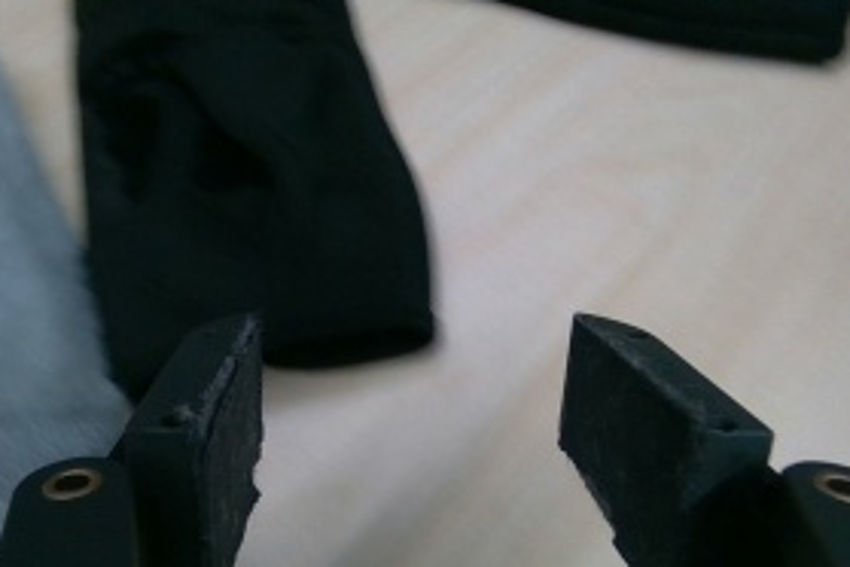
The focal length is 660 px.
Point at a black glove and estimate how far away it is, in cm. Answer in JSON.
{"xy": [254, 214], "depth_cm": 17.5}
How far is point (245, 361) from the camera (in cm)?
9.1
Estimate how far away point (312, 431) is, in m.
0.166
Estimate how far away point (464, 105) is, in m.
0.215
